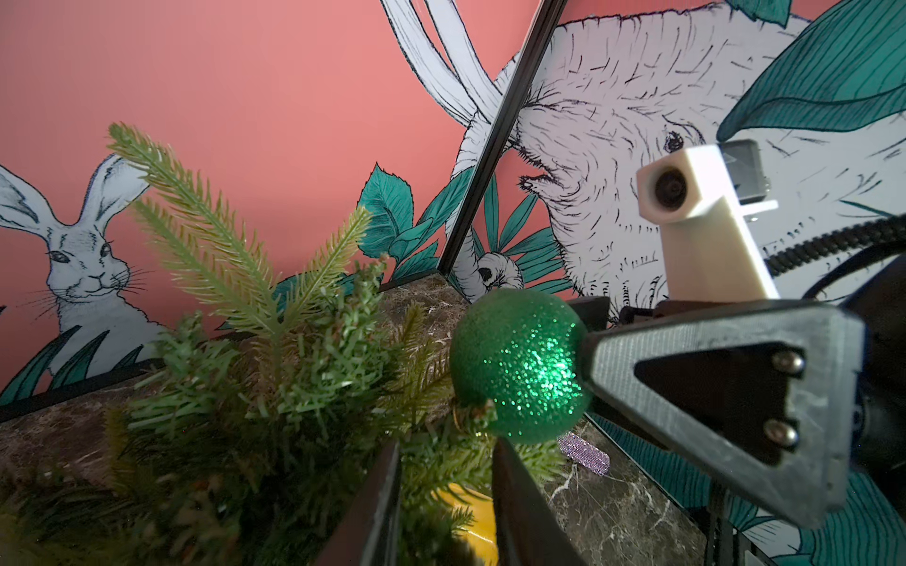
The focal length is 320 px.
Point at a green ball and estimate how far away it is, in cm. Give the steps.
Pixel: (517, 366)
Edges: (449, 359), (576, 372)
Apparent span = sqrt((576 - 449)^2 + (372 - 359)^2) = 128 px
Real span: about 4.4 cm
Depth = focal length * real span / apparent span = 320 * 4.4 / 128 = 11.0 cm
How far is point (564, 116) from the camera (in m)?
0.628
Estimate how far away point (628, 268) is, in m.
0.606
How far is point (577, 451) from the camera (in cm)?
55.8
